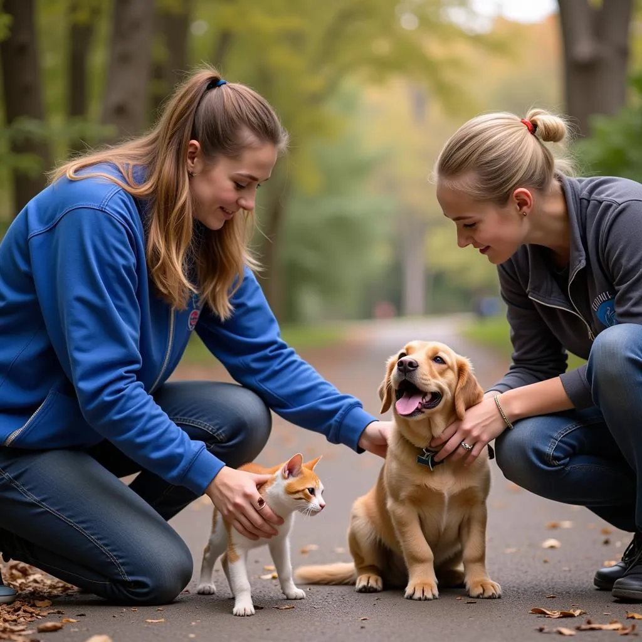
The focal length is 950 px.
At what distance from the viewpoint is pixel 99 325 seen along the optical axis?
11.4ft

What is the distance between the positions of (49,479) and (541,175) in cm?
227

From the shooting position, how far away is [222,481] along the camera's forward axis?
3439 millimetres

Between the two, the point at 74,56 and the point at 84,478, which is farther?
the point at 74,56

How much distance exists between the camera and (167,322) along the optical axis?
3861mm

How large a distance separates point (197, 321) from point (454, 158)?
1347 mm

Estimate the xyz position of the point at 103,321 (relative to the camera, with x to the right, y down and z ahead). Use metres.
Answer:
(-0.80, 0.00, 3.48)

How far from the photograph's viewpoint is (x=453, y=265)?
162 ft

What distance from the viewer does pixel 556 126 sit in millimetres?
3873

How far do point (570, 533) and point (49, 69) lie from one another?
44.6 feet

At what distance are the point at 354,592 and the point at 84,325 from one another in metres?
1.63

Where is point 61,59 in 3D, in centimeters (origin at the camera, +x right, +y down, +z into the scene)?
(-468, -471, 1703)

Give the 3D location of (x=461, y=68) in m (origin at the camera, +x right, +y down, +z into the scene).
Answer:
(2.92, -5.27, 19.70)

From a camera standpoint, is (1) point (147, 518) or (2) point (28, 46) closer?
(1) point (147, 518)

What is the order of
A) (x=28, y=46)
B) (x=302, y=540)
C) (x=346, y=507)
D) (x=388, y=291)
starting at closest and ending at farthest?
(x=302, y=540), (x=346, y=507), (x=28, y=46), (x=388, y=291)

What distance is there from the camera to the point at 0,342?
11.9 ft

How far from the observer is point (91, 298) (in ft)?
11.3

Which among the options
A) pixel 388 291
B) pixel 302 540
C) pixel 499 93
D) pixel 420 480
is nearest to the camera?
pixel 420 480

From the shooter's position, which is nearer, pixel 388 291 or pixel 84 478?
pixel 84 478

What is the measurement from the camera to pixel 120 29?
431 inches

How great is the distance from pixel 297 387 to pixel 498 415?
0.91m

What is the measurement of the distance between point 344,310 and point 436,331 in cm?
2640

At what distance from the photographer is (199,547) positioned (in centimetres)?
507
